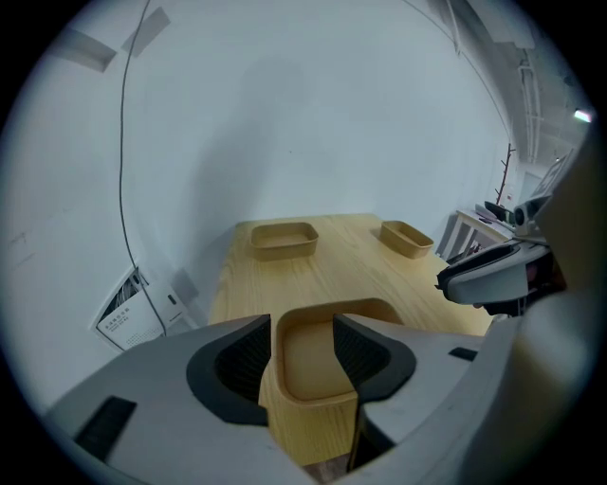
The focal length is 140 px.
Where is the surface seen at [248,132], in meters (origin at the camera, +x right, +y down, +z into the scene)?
(-0.174, -0.355, 0.377)

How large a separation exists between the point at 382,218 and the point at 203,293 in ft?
3.329

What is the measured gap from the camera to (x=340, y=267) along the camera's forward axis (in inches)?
12.50

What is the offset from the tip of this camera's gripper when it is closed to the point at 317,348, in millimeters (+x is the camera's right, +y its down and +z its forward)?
(13, 95, 63)

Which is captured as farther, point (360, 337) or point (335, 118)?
point (335, 118)

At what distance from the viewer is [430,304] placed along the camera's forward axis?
217 mm

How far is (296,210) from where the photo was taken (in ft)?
1.818

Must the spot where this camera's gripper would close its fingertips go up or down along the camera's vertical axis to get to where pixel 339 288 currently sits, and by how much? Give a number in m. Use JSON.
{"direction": "down", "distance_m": 0.036}

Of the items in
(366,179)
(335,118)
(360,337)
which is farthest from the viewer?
(366,179)

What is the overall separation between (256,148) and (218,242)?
387 mm

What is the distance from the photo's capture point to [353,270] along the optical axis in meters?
0.309

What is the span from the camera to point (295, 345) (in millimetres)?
176

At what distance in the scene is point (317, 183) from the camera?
1.705 ft

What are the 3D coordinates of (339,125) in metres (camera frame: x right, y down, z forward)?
(0.133, -0.425, 0.426)

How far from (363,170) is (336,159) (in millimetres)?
135

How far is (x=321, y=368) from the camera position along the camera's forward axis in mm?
149

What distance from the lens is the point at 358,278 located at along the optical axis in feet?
0.946

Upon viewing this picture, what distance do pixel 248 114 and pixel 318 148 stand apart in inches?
10.23

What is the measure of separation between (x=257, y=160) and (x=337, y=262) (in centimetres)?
41.1

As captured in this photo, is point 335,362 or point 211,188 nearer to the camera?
point 335,362

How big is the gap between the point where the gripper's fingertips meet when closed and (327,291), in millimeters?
160

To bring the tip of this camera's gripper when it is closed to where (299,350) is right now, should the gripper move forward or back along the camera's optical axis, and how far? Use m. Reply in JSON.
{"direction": "forward", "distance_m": 0.061}

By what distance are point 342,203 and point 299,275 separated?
0.416 m

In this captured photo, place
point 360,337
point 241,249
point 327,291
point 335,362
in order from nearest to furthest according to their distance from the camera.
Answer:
point 360,337 < point 335,362 < point 327,291 < point 241,249

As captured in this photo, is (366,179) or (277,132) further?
(366,179)

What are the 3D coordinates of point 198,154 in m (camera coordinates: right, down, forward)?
(-0.340, -0.288, 0.366)

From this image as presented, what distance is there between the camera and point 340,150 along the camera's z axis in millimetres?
474
